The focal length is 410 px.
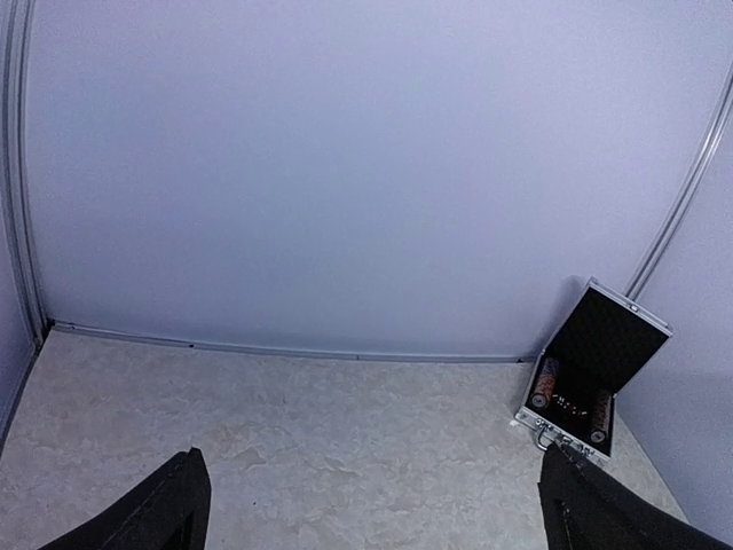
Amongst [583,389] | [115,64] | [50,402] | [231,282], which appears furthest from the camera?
[583,389]

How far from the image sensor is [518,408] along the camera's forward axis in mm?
694

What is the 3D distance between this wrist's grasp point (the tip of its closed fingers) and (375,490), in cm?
45.1

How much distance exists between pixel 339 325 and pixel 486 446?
316mm

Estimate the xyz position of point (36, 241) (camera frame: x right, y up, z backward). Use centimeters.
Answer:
(-48.9, 5.1, -45.6)

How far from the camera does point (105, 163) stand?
43.4 cm

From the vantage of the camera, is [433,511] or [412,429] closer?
[433,511]

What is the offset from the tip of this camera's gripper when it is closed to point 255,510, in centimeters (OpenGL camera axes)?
(-13.2, -22.5, -31.5)

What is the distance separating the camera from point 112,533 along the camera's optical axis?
0.054 meters

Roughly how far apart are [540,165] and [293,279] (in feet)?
1.404

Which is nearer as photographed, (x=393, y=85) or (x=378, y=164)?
(x=393, y=85)

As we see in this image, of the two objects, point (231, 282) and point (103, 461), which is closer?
point (103, 461)

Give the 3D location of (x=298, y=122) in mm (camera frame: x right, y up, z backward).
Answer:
(-86, 191, -476)

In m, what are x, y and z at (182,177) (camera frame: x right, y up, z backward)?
(-0.239, 0.127, -0.476)

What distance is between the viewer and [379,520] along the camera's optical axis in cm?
44.3

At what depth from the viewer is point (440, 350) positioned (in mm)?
775

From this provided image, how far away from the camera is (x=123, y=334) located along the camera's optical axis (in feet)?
1.913

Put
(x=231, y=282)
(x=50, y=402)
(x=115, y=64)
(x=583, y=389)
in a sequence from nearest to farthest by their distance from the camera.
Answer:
(x=115, y=64) → (x=50, y=402) → (x=231, y=282) → (x=583, y=389)

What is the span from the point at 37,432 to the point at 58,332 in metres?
0.190

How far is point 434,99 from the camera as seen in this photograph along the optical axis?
0.498 m

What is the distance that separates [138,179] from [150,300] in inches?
7.77

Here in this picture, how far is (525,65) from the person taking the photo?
493 millimetres

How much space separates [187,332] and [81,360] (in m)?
0.182

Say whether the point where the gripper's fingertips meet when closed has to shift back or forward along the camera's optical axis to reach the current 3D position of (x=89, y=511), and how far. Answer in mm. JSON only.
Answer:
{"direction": "forward", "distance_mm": 230}

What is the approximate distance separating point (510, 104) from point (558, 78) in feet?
0.316

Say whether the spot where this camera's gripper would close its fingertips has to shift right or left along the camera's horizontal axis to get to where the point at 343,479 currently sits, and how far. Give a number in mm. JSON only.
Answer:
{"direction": "left", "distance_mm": 33}

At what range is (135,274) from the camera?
53.3 cm
